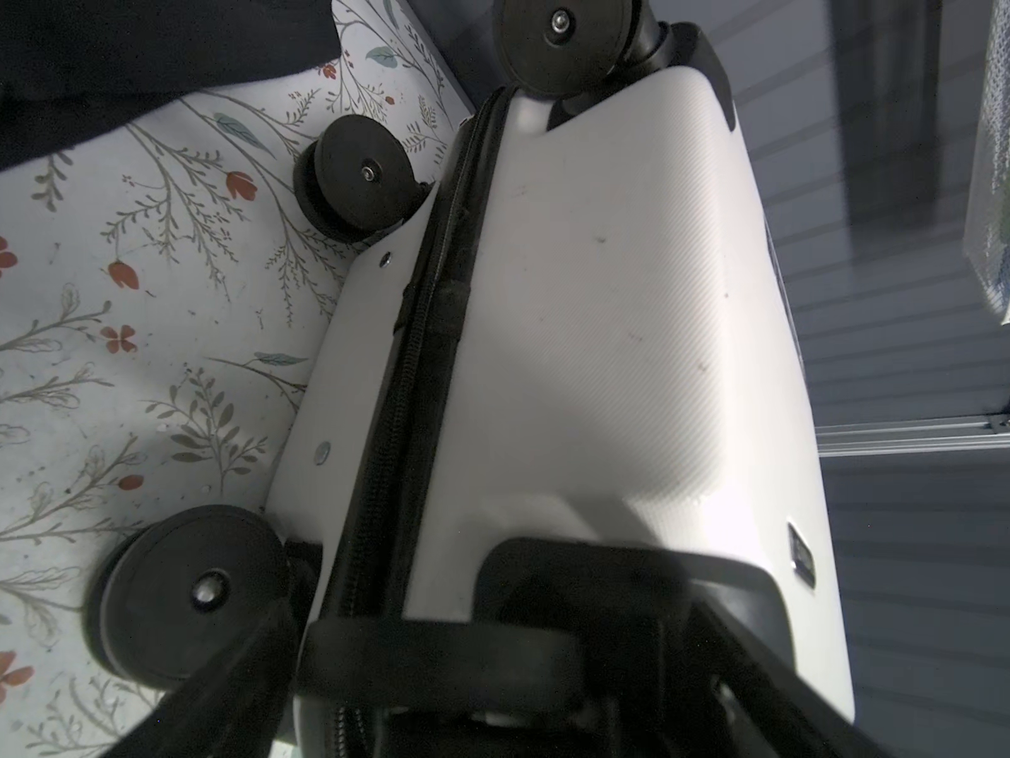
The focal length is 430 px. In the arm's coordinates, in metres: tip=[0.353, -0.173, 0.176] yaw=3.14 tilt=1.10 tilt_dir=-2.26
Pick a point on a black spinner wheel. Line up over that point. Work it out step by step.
Black spinner wheel: at (188, 582)
Going straight down, the gripper lands at: (361, 602)
Gap right in the picture ≈ -0.020 m
Gap up in the picture ≈ 0.002 m
Picture right, in the arm's axes = (cos(yaw), sin(yaw)) = (cos(3.14), sin(3.14)) = (-1.000, 0.002)
Picture up, in the arm's axes = (-sin(yaw), cos(yaw)) = (-0.002, -1.000)
Move = gap right × picture right + gap up × picture up = -0.020 × (-1.000, 0.002) + 0.002 × (-0.002, -1.000) = (0.020, -0.002) m
Target = tip + move = (0.353, -0.173) + (0.020, -0.002) = (0.373, -0.175) m
Length of the move = √(0.020² + (-0.002)²) = 0.02010 m
Lined up before moving (within 0.02 m)? 0.02010 ≥ 0.02, so no
